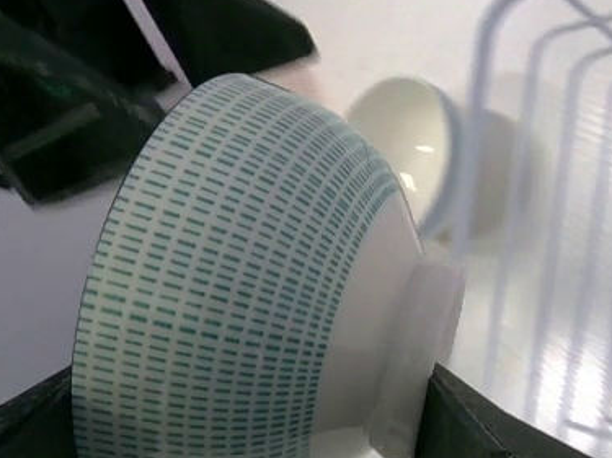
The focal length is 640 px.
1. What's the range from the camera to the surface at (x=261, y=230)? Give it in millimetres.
119
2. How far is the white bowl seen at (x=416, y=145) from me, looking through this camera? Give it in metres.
0.473
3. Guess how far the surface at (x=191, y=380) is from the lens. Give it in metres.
0.111
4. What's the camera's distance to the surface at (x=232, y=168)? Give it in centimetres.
12.4
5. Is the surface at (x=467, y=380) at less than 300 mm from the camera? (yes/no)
no
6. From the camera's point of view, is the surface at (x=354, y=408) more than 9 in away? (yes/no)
no
